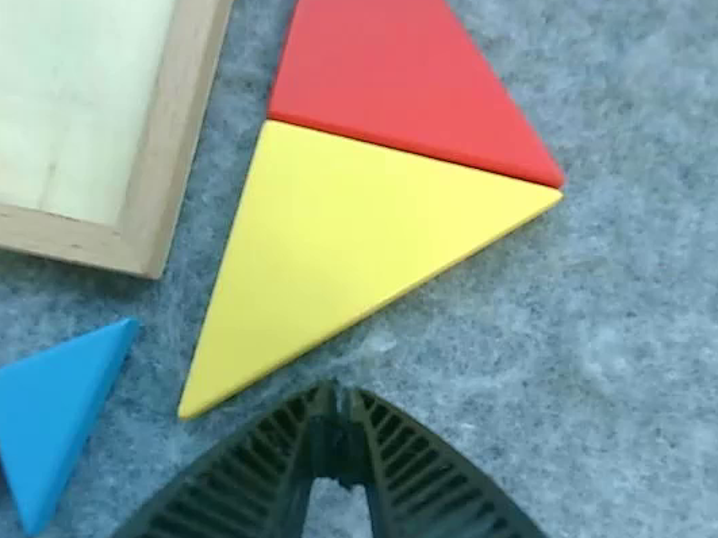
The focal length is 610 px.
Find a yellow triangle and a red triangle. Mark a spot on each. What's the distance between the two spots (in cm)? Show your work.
Yellow triangle: pixel (346, 222), depth ≈ 13.1 cm
Red triangle: pixel (380, 65), depth ≈ 13.7 cm
Difference in the image plane ≈ 3.7 cm
Depth difference = 13.7 - 13.1 = 0.6 cm
Distance = √(difference in the image plane² + depth difference²) = √(3.7² + 0.6²) = 3.7 cm
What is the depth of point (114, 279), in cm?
13.8
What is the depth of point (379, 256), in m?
0.13
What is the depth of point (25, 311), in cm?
13.7
